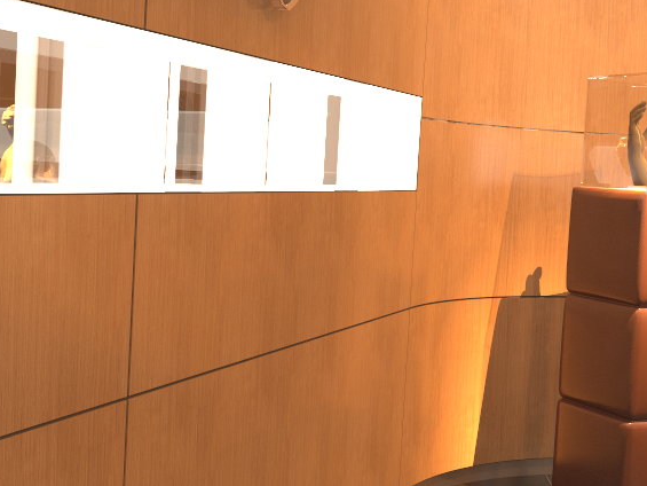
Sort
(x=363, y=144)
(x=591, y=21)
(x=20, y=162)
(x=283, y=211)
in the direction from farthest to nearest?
(x=591, y=21), (x=363, y=144), (x=283, y=211), (x=20, y=162)

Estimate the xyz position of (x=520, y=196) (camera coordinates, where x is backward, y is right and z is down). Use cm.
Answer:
(-510, 97, -23)

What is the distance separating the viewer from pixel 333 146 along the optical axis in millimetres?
3599

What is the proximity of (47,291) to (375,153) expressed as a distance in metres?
1.99

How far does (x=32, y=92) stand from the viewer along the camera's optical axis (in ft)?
6.93

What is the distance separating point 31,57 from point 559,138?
11.7 feet

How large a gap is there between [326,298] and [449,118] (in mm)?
1414

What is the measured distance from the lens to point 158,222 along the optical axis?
102 inches

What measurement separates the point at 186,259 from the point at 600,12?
3254 millimetres

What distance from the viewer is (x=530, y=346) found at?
5225mm

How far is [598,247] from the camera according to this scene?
4.58 meters

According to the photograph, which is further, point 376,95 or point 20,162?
point 376,95

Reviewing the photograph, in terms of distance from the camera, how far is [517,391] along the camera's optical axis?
5.21 meters

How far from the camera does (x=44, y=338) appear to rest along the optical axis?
221cm

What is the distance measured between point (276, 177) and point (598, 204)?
193 centimetres

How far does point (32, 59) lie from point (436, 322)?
2.99 meters

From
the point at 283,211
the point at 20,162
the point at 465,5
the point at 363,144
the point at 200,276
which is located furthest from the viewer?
the point at 465,5

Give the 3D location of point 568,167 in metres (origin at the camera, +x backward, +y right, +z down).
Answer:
(-5.22, 1.23, -0.38)

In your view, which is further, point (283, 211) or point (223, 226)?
point (283, 211)

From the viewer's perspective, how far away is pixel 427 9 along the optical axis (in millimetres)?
4388

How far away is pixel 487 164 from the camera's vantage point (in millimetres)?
4947

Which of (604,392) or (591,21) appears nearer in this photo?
(604,392)

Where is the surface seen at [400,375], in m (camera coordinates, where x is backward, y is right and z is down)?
(-4.45, 0.33, 0.57)
